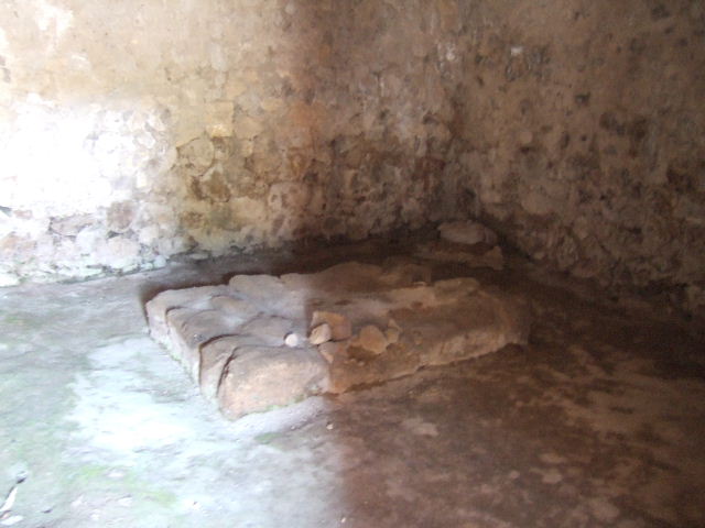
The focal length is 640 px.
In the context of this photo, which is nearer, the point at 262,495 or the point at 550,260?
the point at 262,495

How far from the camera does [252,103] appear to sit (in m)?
2.95

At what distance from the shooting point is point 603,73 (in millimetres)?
2553

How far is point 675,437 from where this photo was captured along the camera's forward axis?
1.78 m

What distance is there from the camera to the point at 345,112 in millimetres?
3184

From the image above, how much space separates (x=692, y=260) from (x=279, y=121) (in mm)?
1861

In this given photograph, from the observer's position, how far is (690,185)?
2303mm

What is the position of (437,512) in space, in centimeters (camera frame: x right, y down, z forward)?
(20, 58, 148)

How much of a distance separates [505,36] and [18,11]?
2057 mm

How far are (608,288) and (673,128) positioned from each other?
27.3 inches

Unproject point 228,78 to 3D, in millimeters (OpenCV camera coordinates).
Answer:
(-558, -836, 2869)

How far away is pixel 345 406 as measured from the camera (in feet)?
6.25

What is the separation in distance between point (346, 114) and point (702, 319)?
183 cm

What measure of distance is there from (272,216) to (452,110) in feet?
3.62

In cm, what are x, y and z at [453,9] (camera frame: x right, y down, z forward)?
(50, -126, 316)

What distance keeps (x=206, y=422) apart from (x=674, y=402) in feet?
4.64

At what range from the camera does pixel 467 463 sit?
1657mm

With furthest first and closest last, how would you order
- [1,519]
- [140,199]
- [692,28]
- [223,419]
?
1. [140,199]
2. [692,28]
3. [223,419]
4. [1,519]

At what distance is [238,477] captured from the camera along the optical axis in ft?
5.22

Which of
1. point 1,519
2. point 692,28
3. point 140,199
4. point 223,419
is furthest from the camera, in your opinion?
point 140,199

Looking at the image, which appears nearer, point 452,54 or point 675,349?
point 675,349

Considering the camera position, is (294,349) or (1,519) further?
(294,349)

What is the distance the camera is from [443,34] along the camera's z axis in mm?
3207
